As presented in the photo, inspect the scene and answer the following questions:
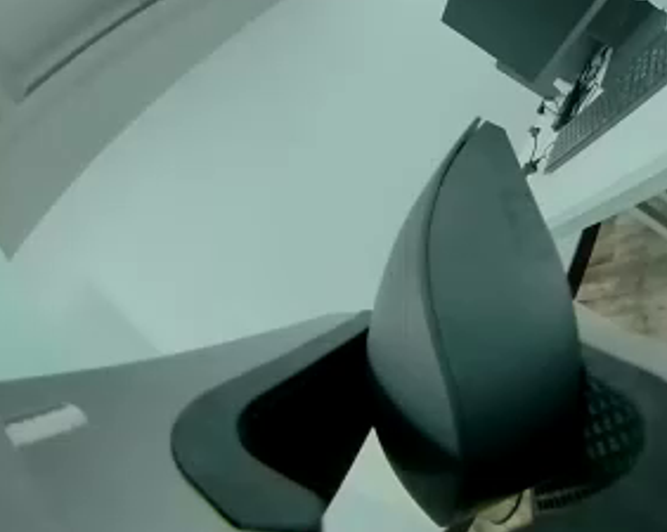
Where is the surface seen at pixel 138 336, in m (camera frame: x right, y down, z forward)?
(-0.870, 0.346, 1.674)

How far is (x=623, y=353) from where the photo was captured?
68 millimetres

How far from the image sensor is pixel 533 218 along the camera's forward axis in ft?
0.272

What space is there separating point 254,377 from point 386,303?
0.036 metres

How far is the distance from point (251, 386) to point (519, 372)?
0.054m

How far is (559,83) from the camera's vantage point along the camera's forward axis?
2.762 feet

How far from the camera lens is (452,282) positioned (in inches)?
3.02

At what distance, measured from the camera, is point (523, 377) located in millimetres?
72

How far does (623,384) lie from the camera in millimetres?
60

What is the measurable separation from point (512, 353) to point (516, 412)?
13mm

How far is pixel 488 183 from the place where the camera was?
0.085m

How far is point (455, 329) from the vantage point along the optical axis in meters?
0.074

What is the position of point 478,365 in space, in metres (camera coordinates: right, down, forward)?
(0.028, 0.022, 0.072)

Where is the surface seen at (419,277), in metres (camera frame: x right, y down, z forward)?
(0.018, 0.003, 0.078)

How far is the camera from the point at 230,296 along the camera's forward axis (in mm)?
1668
